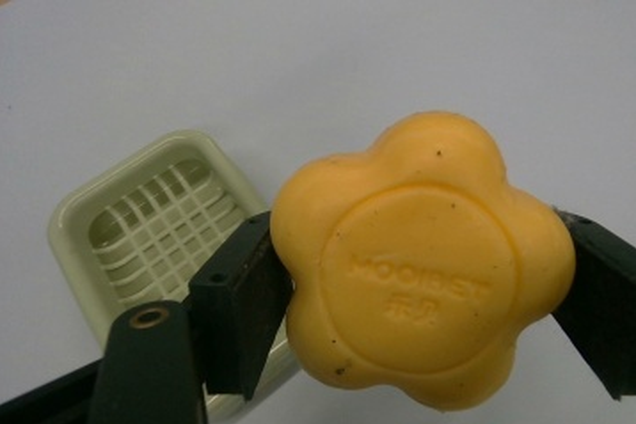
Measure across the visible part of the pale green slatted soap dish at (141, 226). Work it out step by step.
True size: about 8.5 cm
Opposite edges: (70, 281), (242, 175)
Size in pixels = sqrt((242 - 70)^2 + (281 - 175)^2) = 202 px
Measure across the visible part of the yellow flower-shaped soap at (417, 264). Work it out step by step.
True size: about 5.2 cm
Opposite edges: (364, 151), (482, 400)
Size in pixels = sqrt((482 - 364)^2 + (400 - 151)^2) = 276 px
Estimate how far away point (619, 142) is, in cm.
21.6
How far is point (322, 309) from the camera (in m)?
0.071
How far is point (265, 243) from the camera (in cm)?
8.0
